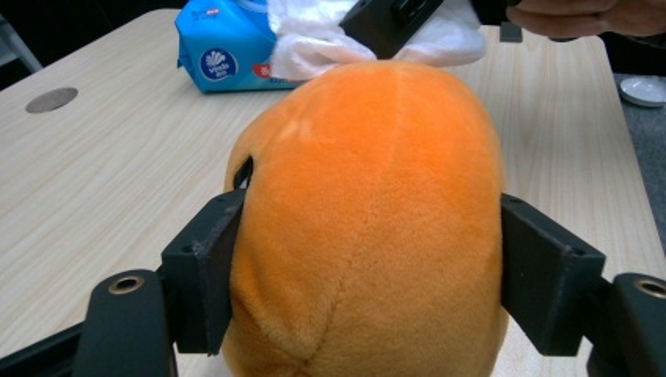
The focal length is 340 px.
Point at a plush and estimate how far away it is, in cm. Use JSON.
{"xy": [369, 220], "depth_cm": 6.5}
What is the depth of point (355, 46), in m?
0.125
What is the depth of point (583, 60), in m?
0.311
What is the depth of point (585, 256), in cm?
6.3
